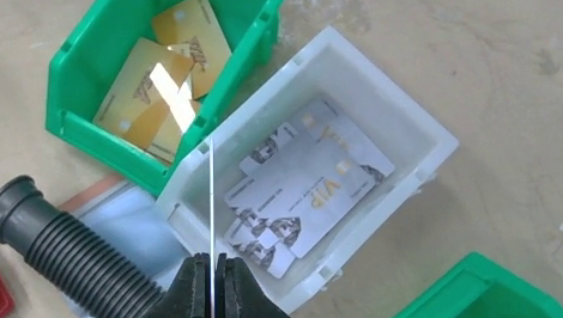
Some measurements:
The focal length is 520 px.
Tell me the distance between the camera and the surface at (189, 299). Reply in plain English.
About 10.2 cm.
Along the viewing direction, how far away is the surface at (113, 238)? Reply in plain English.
37.8 cm.
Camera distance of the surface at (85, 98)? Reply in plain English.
Around 40.3 cm.
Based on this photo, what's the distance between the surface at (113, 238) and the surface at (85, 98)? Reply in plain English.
They're about 11.6 cm apart.
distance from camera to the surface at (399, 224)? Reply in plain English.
The depth is 42.4 cm.
